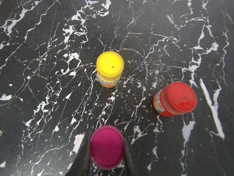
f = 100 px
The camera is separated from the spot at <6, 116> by 110 mm.
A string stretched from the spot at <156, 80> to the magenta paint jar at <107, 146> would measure 116 mm.
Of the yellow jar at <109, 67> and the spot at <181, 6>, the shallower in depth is the yellow jar at <109, 67>.
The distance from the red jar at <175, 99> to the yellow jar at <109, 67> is 80 mm.
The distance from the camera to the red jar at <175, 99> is 113 mm.
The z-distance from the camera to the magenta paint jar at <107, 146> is 85 mm.
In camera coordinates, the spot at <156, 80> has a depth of 157 mm.
